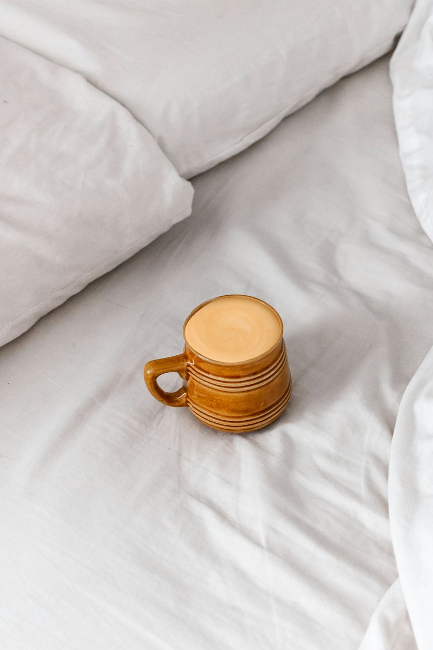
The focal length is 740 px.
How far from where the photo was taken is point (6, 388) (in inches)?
23.3

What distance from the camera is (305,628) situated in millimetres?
433

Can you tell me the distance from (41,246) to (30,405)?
0.13 metres

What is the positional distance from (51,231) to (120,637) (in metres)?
0.31

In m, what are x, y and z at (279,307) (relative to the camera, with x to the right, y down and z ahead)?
(0.05, -0.02, 0.64)

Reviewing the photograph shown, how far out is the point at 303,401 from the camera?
56cm

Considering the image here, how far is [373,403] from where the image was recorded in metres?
0.55

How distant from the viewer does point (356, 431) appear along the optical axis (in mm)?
534

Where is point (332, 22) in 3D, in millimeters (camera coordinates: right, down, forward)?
(122, -318, 782)

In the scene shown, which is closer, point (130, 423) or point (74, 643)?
point (74, 643)

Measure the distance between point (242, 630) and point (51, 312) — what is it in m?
0.34

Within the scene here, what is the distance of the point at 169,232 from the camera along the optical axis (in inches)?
28.5

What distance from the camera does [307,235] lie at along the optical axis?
2.29 feet

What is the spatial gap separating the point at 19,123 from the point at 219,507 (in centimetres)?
35

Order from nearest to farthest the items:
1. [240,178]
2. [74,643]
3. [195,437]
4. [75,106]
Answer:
[74,643], [195,437], [75,106], [240,178]

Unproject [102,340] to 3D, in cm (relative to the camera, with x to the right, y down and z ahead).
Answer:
(-10, 1, 62)

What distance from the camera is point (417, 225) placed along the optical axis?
27.8 inches

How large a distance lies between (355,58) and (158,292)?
0.38m

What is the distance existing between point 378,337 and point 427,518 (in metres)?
0.19

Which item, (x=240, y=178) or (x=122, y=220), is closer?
(x=122, y=220)

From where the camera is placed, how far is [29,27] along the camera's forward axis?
2.33 ft

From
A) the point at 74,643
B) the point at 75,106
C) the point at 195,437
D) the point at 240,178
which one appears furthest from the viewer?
the point at 240,178

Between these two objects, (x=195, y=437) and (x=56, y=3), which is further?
(x=56, y=3)
